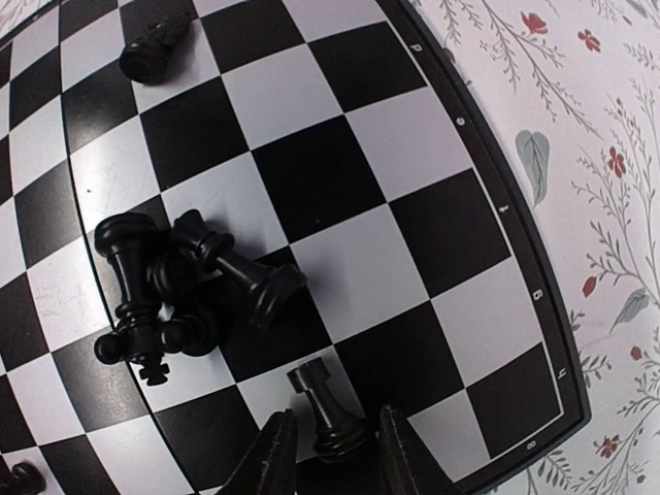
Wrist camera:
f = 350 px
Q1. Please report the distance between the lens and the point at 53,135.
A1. 10.2 cm

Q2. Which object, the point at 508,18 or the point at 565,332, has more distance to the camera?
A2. the point at 508,18

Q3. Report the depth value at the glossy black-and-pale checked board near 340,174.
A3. 10.4 cm

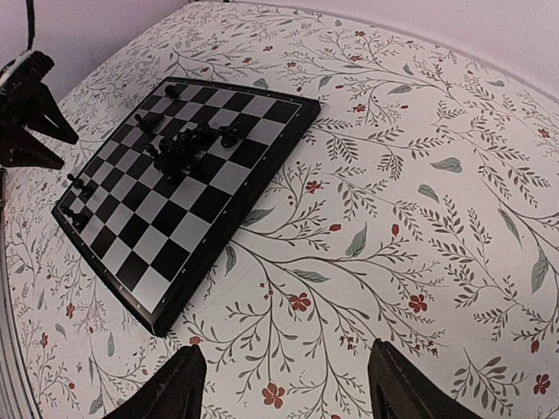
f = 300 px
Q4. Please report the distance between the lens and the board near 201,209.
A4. 27.0 cm

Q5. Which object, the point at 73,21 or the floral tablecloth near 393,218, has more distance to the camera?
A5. the point at 73,21

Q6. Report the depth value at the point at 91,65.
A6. 65.5 cm

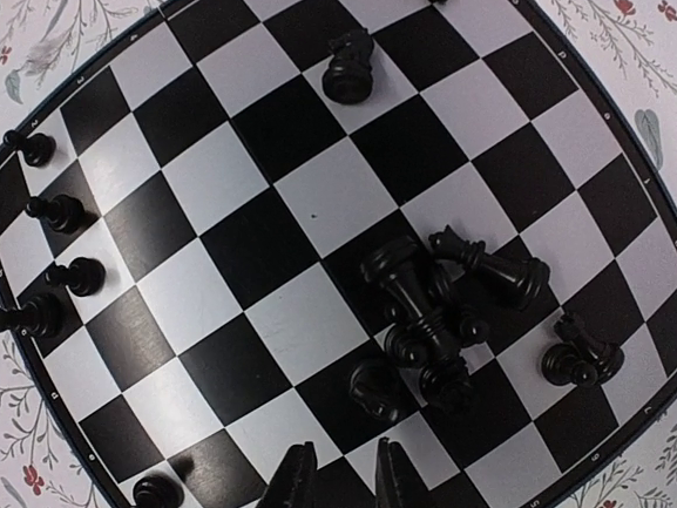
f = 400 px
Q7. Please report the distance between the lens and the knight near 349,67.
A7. 12.5 cm

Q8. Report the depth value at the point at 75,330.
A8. 13.8 cm

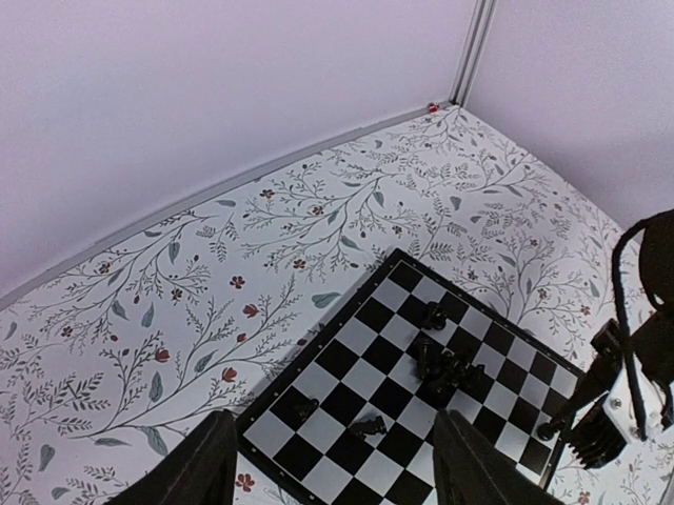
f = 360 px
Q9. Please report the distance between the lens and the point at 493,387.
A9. 32.0 cm

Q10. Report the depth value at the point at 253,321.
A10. 36.3 cm

